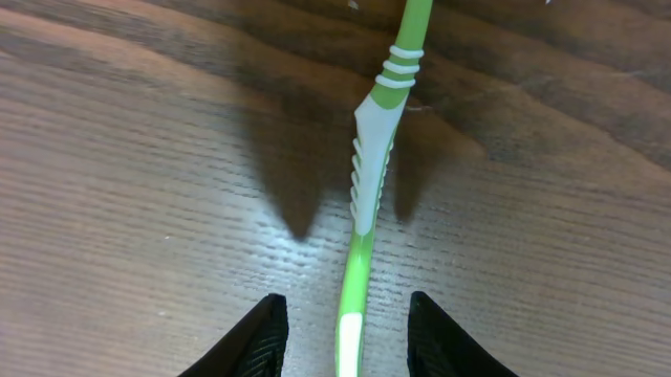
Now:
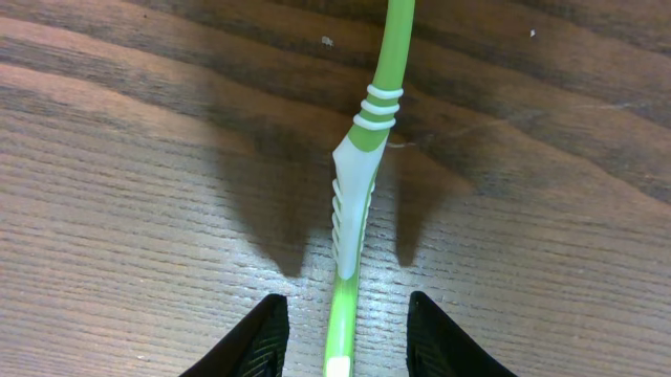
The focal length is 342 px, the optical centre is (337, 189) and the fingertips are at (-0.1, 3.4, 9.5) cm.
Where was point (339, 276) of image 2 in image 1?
[356, 234]
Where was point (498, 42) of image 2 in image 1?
[515, 8]
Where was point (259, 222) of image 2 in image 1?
[280, 182]
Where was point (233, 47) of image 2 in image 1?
[264, 10]
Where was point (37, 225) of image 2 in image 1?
[71, 181]
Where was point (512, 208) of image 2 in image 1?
[522, 174]
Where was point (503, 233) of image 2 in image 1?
[513, 198]
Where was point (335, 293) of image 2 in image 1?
[350, 254]
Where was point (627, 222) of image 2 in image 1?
[632, 190]
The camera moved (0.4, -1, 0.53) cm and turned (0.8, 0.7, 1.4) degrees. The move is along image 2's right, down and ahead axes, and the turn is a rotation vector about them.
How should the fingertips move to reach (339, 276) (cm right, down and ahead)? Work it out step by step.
Same point in image 1: (356, 234)
Lens distortion: small
With the camera's turn undone = (356, 234) rotated by (-0.8, -0.7, -1.4) degrees = (353, 238)
Parallax in y = 238 - 276 = -38 px
Pixels from centre = 238 - 189 = 49 px
Depth = (focal length × move down - pixels from centre × move ahead) / parallax = (342 × (-1) - 49 × 0.53) / (-38) = (-342 - 25.97) / (-38) = -367.97 / (-38) = 9.7 cm
Right of the camera = (x - centre x) × depth / focal length = (339 - 337) × 9.7 / 342 = 0.1 cm
Down from the camera = (y - centre y) × depth / focal length = (276 - 189) × 9.7 / 342 = 2.5 cm
From the fingertips = (right, down, depth) - fingertips = (0.1, 2.5, 9.7) - (-0.1, 3.4, 9.5) = (0.2, -0.9, 0.2) cm
Between the fingers? maybe
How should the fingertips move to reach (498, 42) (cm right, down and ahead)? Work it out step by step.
Same point in image 1: (515, 8)
Lens distortion: small
With the camera's turn undone = (515, 8) rotated by (-0.8, -0.7, -1.4) degrees = (504, 11)
Parallax in y = 11 - 42 = -31 px
Pixels from centre = 11 - 189 = -178 px
Depth = (focal length × move down - pixels from centre × move ahead) / parallax = (342 × (-1) - (-178) × 0.53) / (-31) = (-342 - (-94.34)) / (-31) = -247.66 / (-31) = 8.0 cm
Right of the camera = (x - centre x) × depth / focal length = (498 - 337) × 8.0 / 342 = 3.8 cm
Down from the camera = (y - centre y) × depth / focal length = (42 - 189) × 8.0 / 342 = -3.4 cm
From the fingertips = (right, down, depth) - fingertips = (3.8, -3.4, 8.0) - (-0.1, 3.4, 9.5) = (3.9, -6.8, -1.5) cm
Between the fingers? no
